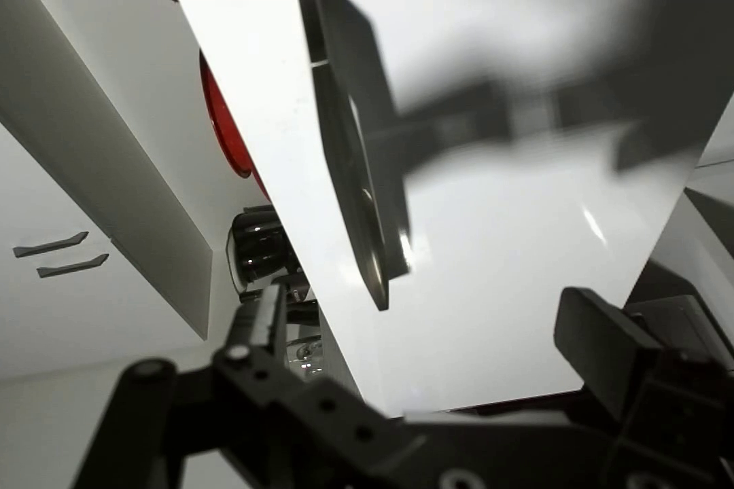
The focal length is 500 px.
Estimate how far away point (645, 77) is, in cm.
19.2
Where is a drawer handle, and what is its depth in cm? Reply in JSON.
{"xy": [44, 270], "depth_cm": 109.0}
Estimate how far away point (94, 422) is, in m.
1.42
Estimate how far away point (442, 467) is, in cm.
7.4
